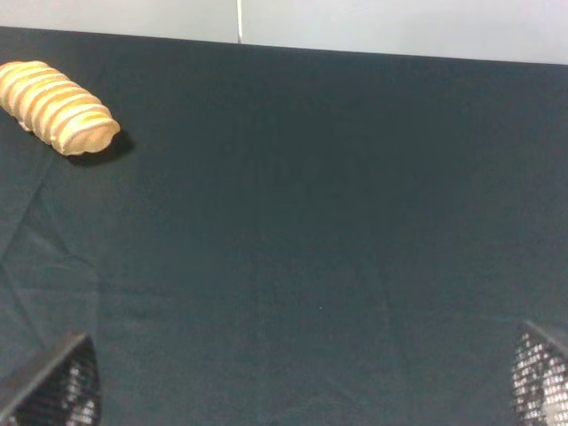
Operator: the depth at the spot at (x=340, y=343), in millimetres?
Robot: approx. 385 millimetres
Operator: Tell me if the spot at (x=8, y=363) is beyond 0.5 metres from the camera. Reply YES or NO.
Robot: NO
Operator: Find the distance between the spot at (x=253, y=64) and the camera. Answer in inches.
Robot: approx. 24.2 inches
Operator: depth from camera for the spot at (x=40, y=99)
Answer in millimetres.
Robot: approx. 486 millimetres
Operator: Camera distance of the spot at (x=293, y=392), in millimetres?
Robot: approx. 358 millimetres
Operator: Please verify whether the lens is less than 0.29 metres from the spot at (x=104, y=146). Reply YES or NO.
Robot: NO
